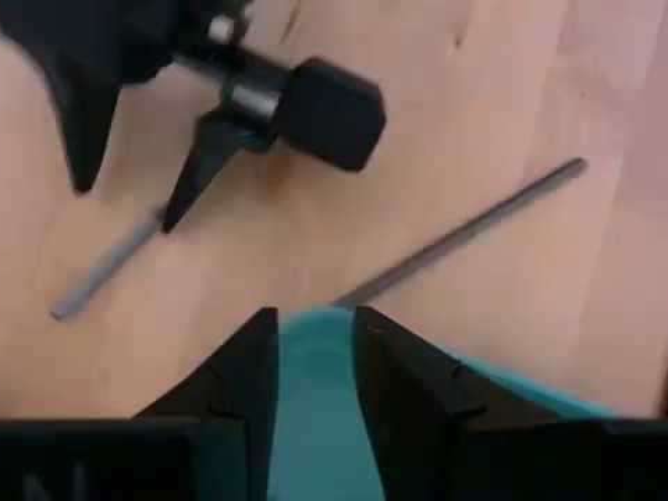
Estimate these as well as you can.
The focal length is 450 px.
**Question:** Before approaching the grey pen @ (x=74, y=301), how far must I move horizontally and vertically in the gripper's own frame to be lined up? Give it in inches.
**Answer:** 4.5 in to the left, 1.9 in down

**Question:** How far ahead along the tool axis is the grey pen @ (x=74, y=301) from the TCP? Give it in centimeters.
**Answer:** 11.9 cm

